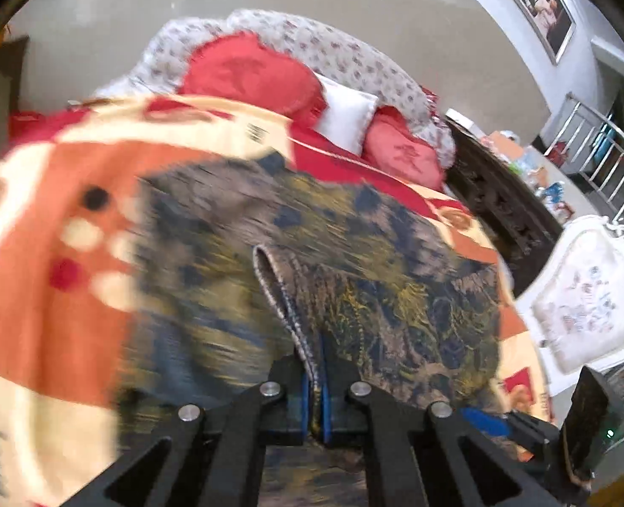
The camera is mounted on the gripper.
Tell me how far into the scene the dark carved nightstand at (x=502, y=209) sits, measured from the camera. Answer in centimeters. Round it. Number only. 101
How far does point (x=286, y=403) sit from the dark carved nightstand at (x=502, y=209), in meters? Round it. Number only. 1.36
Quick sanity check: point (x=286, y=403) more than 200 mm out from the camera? No.
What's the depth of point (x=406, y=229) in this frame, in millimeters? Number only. 328
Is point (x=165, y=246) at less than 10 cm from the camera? No.
